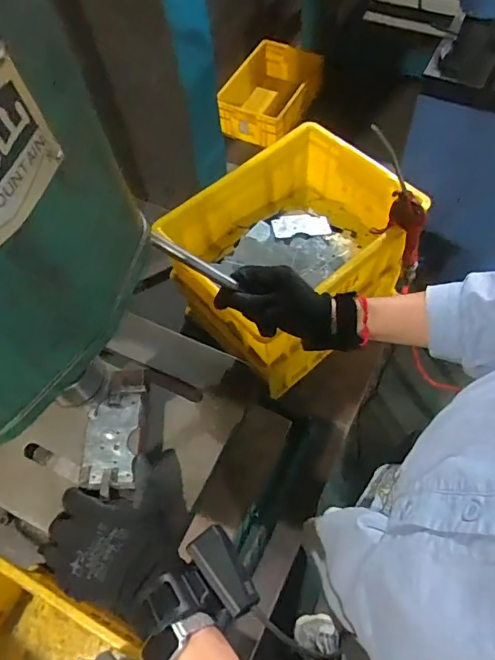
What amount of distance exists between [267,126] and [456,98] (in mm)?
1112

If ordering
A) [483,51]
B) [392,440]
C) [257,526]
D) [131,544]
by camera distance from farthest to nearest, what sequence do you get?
1. [392,440]
2. [483,51]
3. [257,526]
4. [131,544]

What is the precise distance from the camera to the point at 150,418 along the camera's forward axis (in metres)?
0.527

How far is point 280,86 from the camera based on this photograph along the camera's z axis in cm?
255.9

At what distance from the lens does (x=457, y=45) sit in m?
1.141

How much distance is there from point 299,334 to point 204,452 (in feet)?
0.528

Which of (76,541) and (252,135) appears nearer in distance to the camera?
(76,541)

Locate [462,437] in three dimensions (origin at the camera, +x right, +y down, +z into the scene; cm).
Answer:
(14.8, 7.5, 33.2)

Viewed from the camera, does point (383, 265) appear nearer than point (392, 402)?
Yes

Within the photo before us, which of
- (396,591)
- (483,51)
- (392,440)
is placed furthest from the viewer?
(392,440)

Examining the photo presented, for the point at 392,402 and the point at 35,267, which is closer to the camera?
the point at 35,267

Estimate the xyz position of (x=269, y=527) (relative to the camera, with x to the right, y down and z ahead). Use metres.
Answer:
(0.032, 0.293, 0.712)

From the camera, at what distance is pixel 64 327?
24.3 centimetres

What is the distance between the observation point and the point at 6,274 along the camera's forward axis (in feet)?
0.650

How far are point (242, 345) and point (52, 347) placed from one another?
0.504 metres

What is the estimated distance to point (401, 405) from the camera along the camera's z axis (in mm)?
1562

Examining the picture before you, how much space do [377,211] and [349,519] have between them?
0.517 meters

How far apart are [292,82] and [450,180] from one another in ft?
4.952

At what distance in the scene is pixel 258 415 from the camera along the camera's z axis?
742mm

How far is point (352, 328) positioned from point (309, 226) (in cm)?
31.7

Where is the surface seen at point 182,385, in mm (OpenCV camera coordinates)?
(-75, 64, 552)

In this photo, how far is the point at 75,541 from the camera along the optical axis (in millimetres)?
419

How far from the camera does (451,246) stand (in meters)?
1.584
